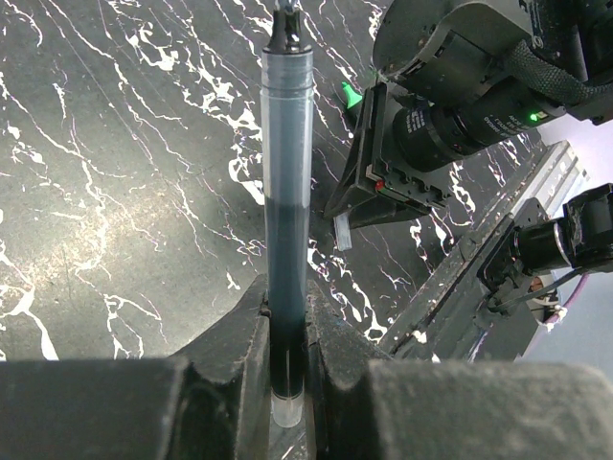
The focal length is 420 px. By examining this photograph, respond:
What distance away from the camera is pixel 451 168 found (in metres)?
0.534

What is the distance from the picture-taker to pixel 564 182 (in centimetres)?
69.5

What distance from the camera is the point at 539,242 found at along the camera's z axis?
514 mm

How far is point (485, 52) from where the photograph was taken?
22.2 cm

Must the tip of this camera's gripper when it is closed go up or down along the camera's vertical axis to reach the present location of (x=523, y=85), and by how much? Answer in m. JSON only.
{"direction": "up", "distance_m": 0.100}

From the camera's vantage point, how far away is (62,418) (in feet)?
0.100

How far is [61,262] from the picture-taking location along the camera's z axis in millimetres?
267

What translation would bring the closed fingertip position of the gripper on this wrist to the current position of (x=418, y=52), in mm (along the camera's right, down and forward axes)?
(66, -112, 70)

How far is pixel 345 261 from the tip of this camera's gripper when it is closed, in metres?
0.253

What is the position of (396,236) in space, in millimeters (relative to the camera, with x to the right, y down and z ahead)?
(95, 7, 445)

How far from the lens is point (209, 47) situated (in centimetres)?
37.8

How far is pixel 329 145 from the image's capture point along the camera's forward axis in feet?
1.403

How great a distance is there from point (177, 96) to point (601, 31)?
0.954 ft

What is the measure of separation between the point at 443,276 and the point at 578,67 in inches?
11.38

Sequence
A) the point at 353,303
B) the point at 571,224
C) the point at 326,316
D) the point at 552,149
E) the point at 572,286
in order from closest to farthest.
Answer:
1. the point at 326,316
2. the point at 353,303
3. the point at 571,224
4. the point at 572,286
5. the point at 552,149

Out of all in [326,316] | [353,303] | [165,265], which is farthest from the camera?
[353,303]

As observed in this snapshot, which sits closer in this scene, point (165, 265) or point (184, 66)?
point (165, 265)

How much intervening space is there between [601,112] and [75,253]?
0.328 metres

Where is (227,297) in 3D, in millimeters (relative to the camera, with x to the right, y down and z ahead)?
(-62, 53, 324)

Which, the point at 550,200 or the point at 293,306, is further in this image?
the point at 550,200

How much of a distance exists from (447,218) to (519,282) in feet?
0.422

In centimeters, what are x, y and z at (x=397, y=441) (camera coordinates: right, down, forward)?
(0.7, 1.6, 3.1)

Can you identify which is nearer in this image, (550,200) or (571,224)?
(571,224)

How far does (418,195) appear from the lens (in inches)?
13.07

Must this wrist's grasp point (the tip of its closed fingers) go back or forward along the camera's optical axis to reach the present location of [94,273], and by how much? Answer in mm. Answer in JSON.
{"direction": "forward", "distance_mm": 127}

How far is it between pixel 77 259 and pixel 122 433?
0.920ft
